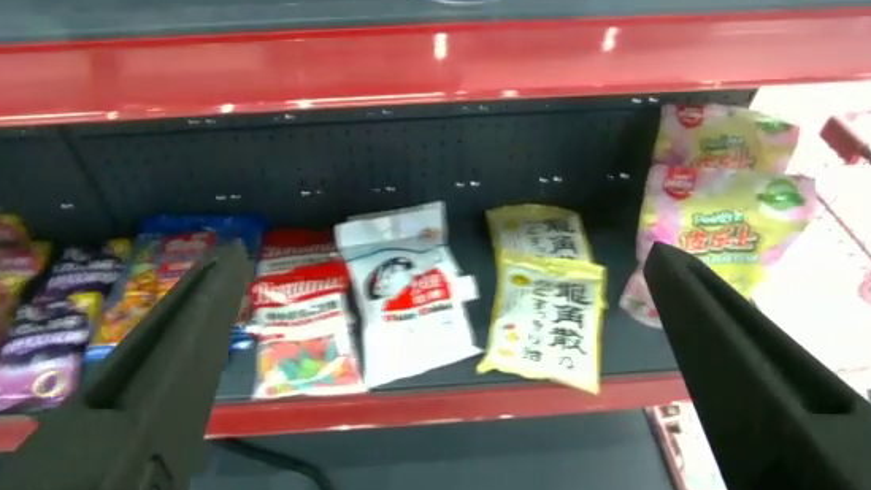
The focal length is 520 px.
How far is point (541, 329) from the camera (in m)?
0.621
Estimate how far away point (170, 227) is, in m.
0.722
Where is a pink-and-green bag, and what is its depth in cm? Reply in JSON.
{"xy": [716, 197], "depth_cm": 55.8}
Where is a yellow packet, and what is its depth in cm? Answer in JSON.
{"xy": [543, 292], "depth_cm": 66.0}
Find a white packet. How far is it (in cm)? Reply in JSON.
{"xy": [406, 292], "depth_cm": 63.8}
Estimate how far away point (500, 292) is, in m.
0.663
